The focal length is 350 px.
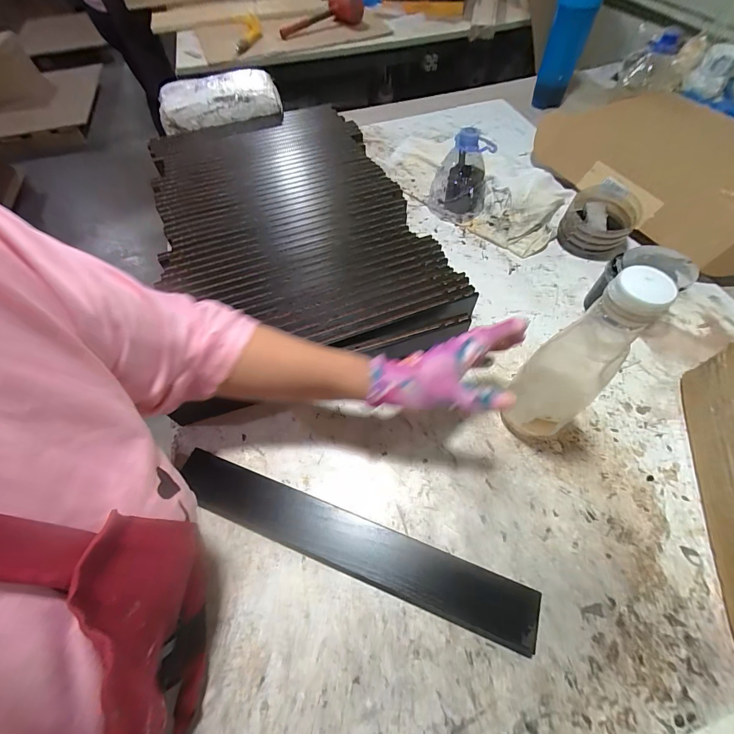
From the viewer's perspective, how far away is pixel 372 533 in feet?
1.197

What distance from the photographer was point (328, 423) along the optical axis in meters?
0.441

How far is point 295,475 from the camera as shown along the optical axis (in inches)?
16.20

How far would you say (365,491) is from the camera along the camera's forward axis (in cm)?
39.8

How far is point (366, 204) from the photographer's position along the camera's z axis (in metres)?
0.608

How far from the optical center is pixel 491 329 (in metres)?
0.344

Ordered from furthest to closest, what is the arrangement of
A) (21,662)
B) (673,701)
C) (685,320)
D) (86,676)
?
(685,320)
(673,701)
(86,676)
(21,662)

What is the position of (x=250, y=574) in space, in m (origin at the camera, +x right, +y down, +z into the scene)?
(-0.120, 0.213, 0.357)

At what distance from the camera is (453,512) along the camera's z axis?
38.6 centimetres

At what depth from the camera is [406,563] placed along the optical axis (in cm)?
35.3

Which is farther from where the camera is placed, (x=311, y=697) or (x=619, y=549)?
(x=619, y=549)

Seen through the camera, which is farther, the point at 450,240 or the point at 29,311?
the point at 450,240

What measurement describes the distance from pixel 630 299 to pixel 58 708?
0.394 meters

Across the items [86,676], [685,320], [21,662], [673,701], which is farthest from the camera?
[685,320]

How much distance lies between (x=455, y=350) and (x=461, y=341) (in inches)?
0.72

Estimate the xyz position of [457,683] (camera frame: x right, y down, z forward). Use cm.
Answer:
(8.1, 28.3, 31.1)

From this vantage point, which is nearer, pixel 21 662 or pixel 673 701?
pixel 21 662

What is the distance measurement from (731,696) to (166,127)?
1.213m

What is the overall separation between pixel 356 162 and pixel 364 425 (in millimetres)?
528

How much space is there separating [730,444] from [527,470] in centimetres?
20.6

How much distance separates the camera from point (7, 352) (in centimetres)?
15.9

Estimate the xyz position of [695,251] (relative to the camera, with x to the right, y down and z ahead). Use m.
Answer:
(0.502, -0.176, 0.531)

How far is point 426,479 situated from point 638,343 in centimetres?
36.5
